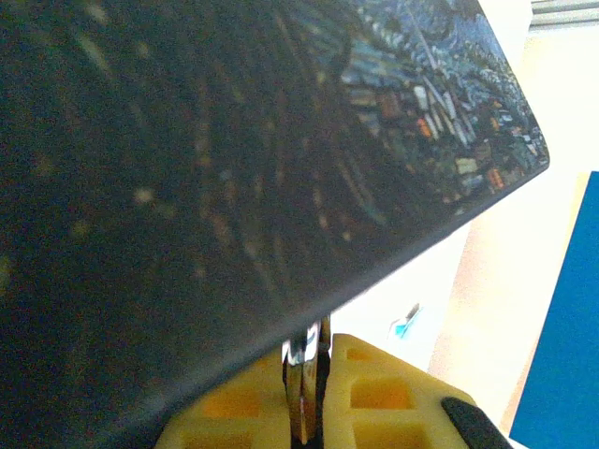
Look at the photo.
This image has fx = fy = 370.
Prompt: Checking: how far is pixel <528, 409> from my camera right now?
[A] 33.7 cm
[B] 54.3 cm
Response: [B] 54.3 cm

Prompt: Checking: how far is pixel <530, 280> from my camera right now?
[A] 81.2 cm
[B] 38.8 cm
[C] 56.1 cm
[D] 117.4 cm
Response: [C] 56.1 cm

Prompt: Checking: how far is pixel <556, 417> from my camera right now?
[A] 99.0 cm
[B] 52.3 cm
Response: [B] 52.3 cm

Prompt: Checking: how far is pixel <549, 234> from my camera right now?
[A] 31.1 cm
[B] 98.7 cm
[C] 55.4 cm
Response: [C] 55.4 cm

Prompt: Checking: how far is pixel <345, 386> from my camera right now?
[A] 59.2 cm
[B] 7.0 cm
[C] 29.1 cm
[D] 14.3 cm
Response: [B] 7.0 cm

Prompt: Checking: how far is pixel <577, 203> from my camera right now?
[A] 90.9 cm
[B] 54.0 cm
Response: [B] 54.0 cm

